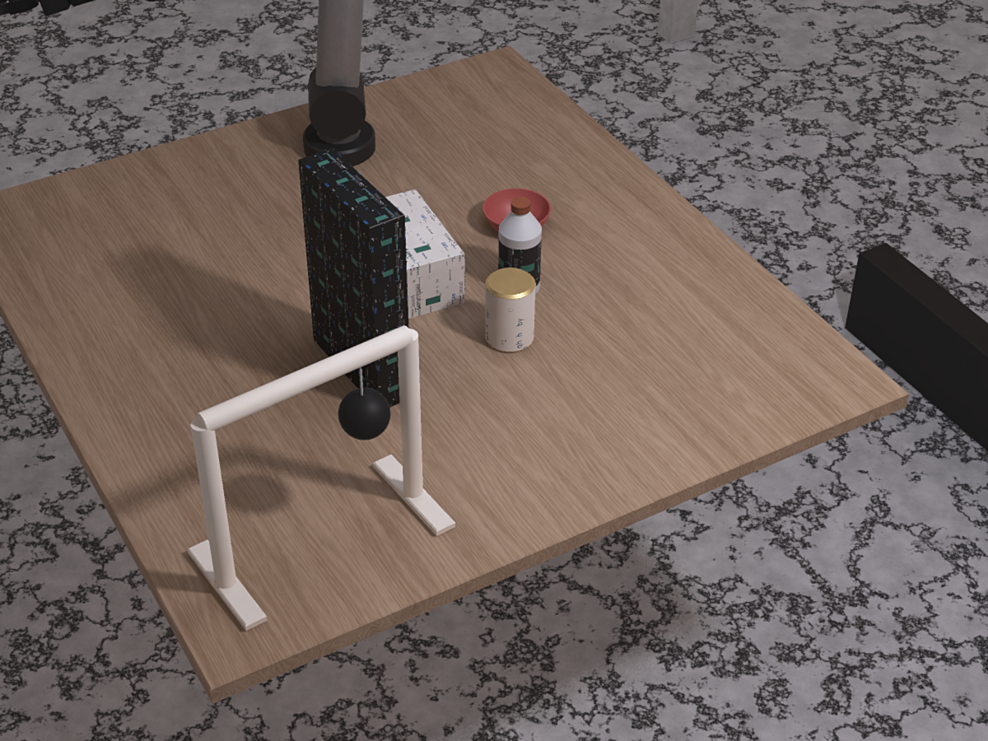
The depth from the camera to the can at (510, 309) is 2.39 meters.
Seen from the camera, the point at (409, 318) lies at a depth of 2.51 meters.
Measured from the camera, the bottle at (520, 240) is 2.48 meters away.
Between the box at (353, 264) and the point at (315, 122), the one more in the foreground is the box at (353, 264).
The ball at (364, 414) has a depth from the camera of 2.03 meters.
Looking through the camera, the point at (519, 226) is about 2.47 meters away.
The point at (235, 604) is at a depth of 2.06 meters.
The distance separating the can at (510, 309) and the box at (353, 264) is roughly 0.28 meters.
